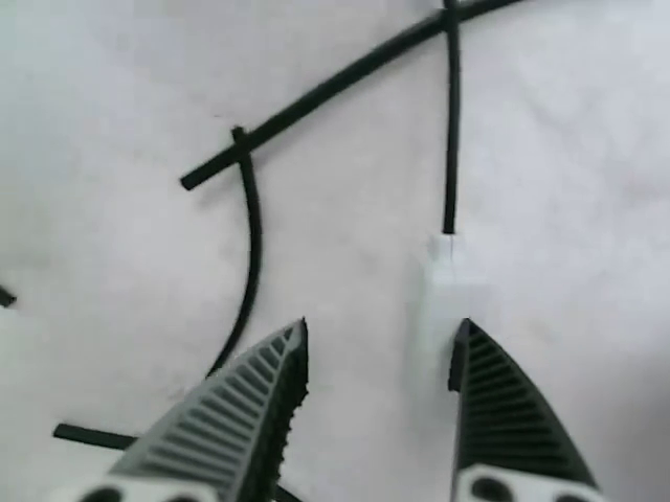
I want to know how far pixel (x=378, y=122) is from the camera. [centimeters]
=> Estimated at 12.5cm.
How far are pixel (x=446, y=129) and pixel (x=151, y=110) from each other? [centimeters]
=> Roughly 7.8cm.
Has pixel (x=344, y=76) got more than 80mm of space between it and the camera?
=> Yes
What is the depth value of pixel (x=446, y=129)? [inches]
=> About 4.9in from the camera.
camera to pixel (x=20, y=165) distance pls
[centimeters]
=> Close to 13.2cm.
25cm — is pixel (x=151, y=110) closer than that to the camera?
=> Yes
